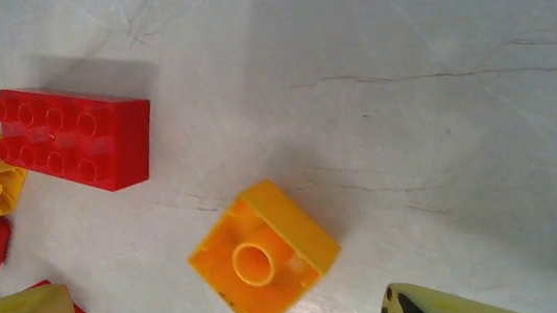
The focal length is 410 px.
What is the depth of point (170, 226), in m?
0.16
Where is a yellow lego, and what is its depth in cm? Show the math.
Pixel: (265, 254)
Edge pixels: (220, 296), (303, 213)
Apparent size = √((303 - 220)² + (296 - 213)²) = 117 px
Physical size ≈ 3.5 cm
Distance = focal length · physical size / apparent size = 410 · 3.5 / 117 = 12.3 cm
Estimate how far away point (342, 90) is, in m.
0.12
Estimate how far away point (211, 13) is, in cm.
13.5
